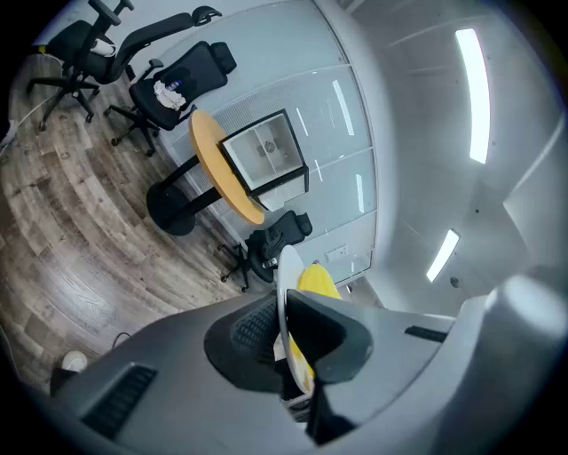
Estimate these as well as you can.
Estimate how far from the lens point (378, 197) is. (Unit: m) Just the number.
2.01

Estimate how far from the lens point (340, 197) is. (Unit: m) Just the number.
1.89

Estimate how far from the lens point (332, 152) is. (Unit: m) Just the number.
1.50

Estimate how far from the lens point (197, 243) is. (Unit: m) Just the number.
1.20

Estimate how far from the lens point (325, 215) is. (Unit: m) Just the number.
2.02

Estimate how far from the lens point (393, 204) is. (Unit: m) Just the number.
2.17

